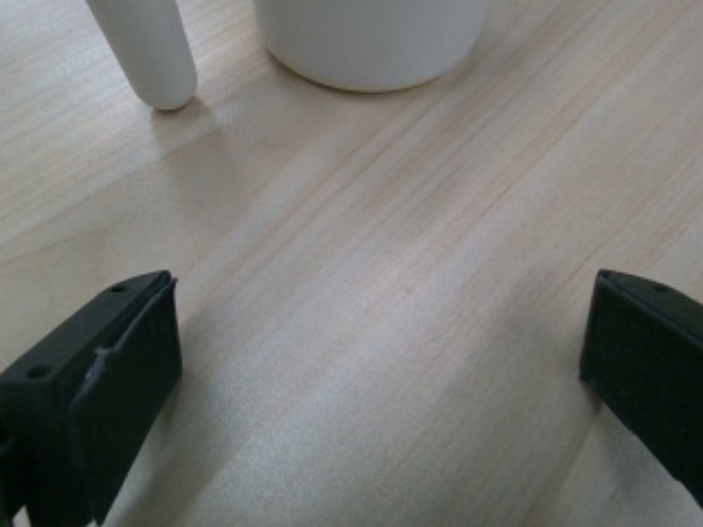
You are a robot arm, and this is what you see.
Next: depth of point (x=440, y=119) minus depth of point (x=429, y=431).
The extra depth of point (x=440, y=119) over point (x=429, y=431) is 1.5 inches.
What's the depth to point (x=462, y=31)?
The estimated depth of point (x=462, y=31) from the camera is 5.0 inches.
Given point (x=495, y=345) and point (x=99, y=317), return the one farther from the camera.
Between point (x=495, y=345) and point (x=99, y=317), the object deeper in the scene is point (x=495, y=345).
Depth to point (x=286, y=146), please.
Point (x=286, y=146) sits 5.0 inches from the camera.
What distance is point (x=99, y=304) from the camera at?
The depth of point (x=99, y=304) is 2.9 inches.
I'd like to know the distance between point (x=99, y=304) and point (x=429, y=431).
Taking depth into account, point (x=99, y=304) and point (x=429, y=431) are 2.6 inches apart.
